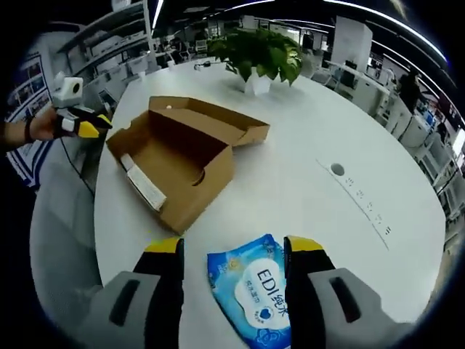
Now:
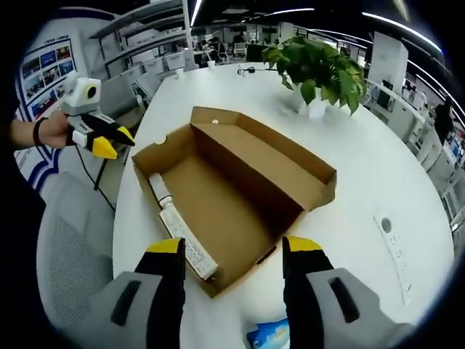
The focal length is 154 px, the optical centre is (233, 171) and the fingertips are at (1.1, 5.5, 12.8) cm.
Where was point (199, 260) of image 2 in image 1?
[154, 196]
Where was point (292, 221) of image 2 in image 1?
[218, 152]
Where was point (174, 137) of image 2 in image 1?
[137, 121]
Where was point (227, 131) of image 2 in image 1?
[178, 112]
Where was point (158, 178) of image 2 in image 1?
[127, 155]
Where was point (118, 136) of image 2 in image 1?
[99, 121]
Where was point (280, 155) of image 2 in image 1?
[220, 122]
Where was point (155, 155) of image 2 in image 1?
[124, 137]
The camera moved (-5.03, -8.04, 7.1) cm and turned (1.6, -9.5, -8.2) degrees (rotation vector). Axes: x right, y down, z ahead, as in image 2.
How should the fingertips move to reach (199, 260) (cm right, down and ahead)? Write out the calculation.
Match in image 1: (154, 196)
Lens distortion: too large to triangulate
Estimated depth ≈ 16.3 cm
Right of the camera ≈ -4.1 cm
Down from the camera ≈ 11.0 cm
From the fingertips = (right, down, depth) − fingertips = (-4.1, 11.0, 16.3) − (1.1, 5.5, 12.8) = (-5.2, 5.5, 3.5) cm
Between the fingers? no
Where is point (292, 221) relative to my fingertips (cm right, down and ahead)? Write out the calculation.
Match in image 1: (218, 152)
Lens distortion: too large to triangulate
Estimated depth ≈ 19.9 cm
Right of the camera ≈ 8.4 cm
Down from the camera ≈ 7.1 cm
From the fingertips = (right, down, depth) − fingertips = (8.4, 7.1, 19.9) − (1.1, 5.5, 12.8) = (7.3, 1.6, 7.1) cm
Between the fingers? no
